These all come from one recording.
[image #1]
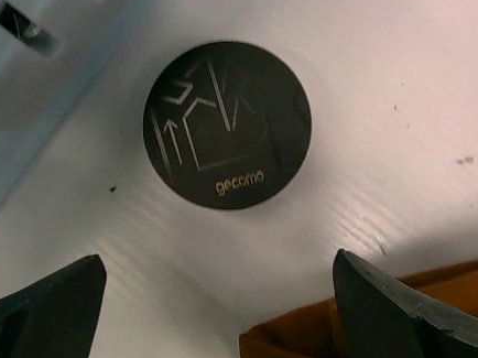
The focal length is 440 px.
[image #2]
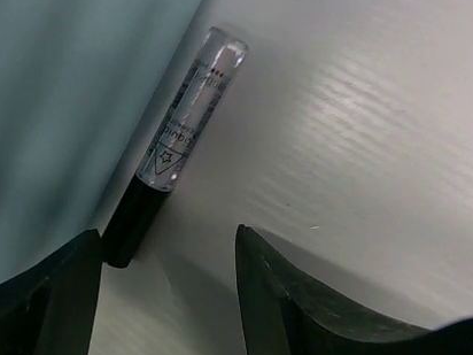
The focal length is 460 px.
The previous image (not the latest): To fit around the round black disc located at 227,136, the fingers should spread 6.4 cm.
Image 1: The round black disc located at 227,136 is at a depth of 16.5 cm.
